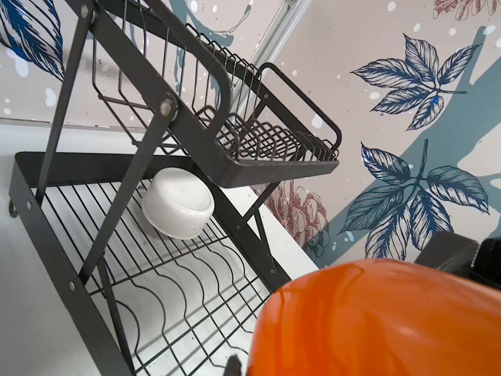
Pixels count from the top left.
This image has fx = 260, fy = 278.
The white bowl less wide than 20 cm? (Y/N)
Y
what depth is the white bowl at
About 37.1 cm
